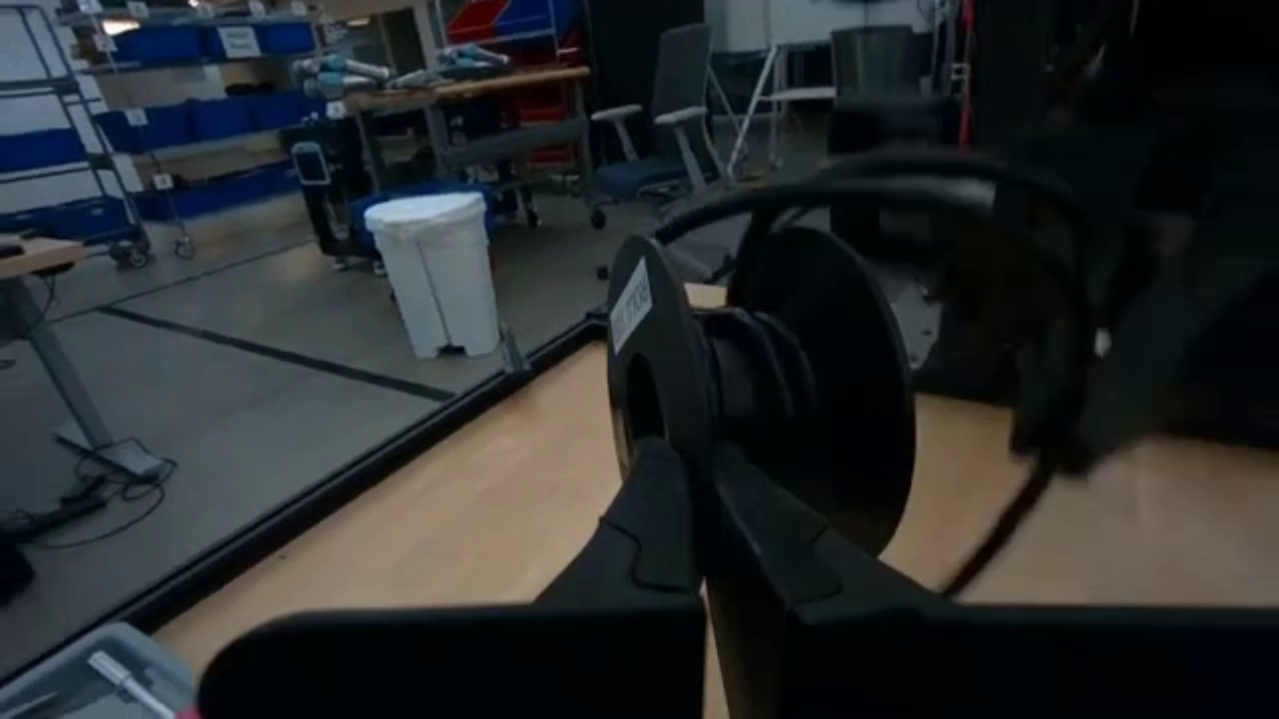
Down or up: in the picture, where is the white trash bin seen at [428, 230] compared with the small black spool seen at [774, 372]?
Up
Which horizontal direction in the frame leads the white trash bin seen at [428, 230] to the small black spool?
Right
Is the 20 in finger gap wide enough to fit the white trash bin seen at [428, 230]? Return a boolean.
True
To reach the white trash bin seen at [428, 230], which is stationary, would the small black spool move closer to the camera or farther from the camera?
Farther
